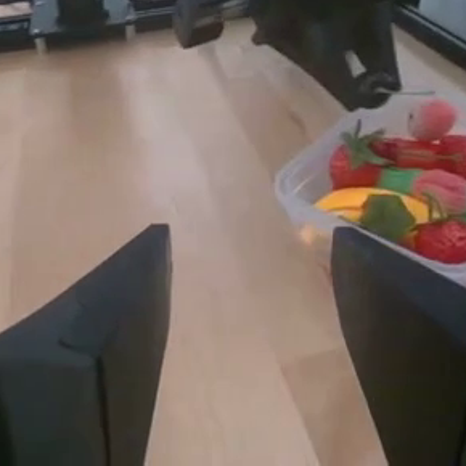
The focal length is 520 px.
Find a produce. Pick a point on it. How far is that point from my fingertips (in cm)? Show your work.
Where the fingertips would meet: pixel (250, 263), depth ≈ 10.9 cm
Produce: pixel (434, 113), depth ≈ 35.4 cm
Ahead = object depth − fingertip depth = 35.4 − 10.9 = 24.5 cm
Right of the fingertips ≈ 15.0 cm
Down from the fingertips ≈ -6.1 cm
Straight-line distance = √(ahead² + right² + down²) = √(24.5² + 15.0² + (-6.1)²) = 29.4 cm
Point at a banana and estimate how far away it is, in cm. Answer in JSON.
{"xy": [344, 201], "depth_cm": 30.7}
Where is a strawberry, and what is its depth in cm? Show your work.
Position in the image: (355, 163)
Opposite edges: (337, 149), (379, 172)
Size in the image = √((379 − 337)² + (172 − 149)²) = 48 px
True size ≈ 3.1 cm
Depth = focal length × true size / size in the image = 520 × 3.1 / 48 = 33.6 cm
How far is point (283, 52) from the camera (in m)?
0.34
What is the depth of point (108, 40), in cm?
64.0
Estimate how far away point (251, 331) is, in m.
0.28
